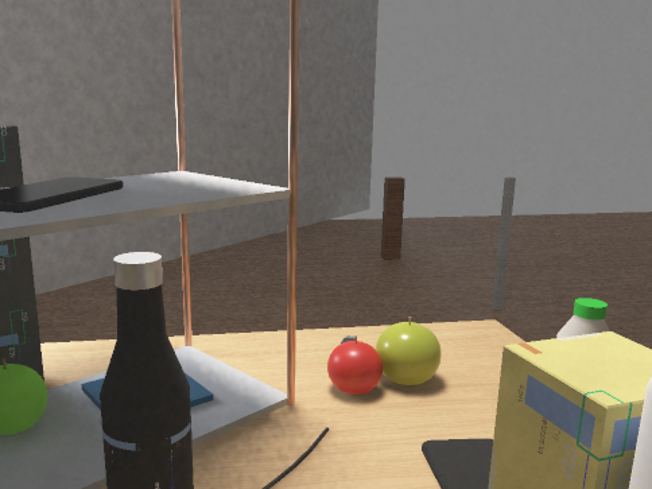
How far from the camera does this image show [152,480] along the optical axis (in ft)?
1.315

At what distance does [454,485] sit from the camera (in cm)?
54.1

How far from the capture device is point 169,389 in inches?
15.67

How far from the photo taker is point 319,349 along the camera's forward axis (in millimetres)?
839

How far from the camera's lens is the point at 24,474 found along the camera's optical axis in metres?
0.527

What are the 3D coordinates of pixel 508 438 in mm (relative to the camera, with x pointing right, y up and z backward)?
(91, -97, -316)

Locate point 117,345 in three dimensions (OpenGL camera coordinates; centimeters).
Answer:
(-13.5, -6.6, -39.7)

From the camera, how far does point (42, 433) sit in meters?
0.594

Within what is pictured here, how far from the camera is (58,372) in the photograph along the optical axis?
0.744 meters

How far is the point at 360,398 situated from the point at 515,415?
0.411 m

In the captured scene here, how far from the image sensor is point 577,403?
27.1 cm

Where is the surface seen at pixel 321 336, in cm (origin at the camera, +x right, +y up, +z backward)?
(-0.7, -13.0, -88.6)

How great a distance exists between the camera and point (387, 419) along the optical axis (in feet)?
2.175
